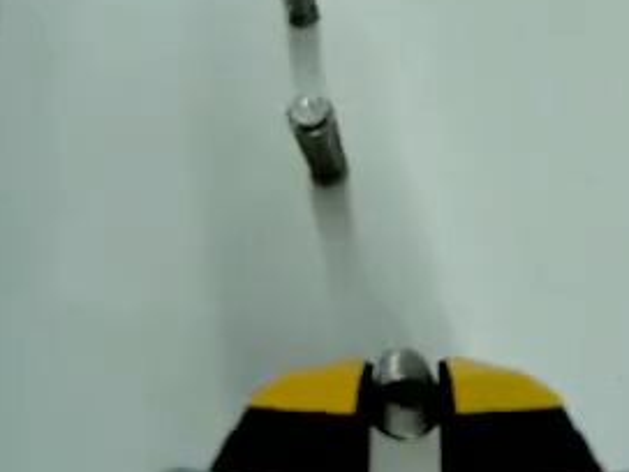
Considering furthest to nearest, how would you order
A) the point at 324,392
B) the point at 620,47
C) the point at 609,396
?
the point at 620,47 → the point at 609,396 → the point at 324,392

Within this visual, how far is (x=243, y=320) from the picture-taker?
195 millimetres

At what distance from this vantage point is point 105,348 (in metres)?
0.20

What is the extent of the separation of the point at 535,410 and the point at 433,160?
0.434 ft

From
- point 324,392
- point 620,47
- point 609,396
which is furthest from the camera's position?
point 620,47

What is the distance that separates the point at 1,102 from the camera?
0.795 ft

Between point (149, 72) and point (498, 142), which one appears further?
point (149, 72)

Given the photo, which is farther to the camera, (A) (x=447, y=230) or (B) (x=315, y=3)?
(B) (x=315, y=3)

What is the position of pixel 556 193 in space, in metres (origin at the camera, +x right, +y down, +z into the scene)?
(0.101, -0.015, 0.186)

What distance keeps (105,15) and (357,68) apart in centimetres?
15.6

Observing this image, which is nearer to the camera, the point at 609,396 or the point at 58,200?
the point at 609,396

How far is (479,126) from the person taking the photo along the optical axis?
7.77 inches

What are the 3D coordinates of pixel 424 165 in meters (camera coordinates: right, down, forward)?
(0.046, -0.029, 0.198)

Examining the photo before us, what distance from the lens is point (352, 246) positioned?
0.20 metres

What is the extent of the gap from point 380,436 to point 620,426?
0.322 feet

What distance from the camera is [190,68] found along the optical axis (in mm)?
225

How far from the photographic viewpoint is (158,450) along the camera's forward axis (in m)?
0.19

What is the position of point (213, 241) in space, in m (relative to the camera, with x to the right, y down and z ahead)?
(-0.043, 0.003, 0.204)

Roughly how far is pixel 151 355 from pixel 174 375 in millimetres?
13

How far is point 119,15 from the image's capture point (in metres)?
0.24

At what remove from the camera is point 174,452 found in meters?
0.19

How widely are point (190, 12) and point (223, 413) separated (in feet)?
0.64

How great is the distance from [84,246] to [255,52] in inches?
4.91
